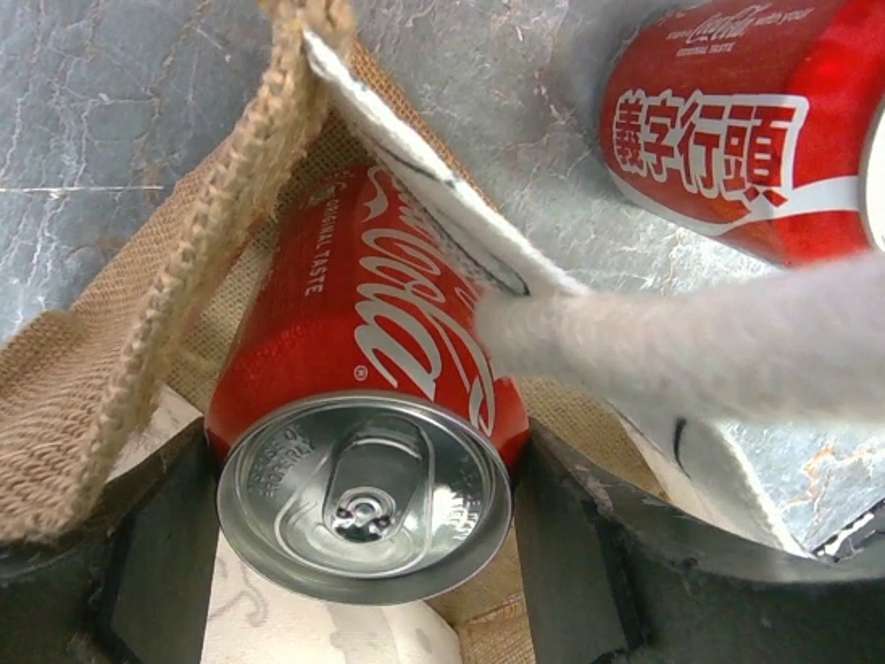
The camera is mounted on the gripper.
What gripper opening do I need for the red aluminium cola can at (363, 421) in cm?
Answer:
5.8
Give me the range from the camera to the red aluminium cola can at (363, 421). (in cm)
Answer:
10.8
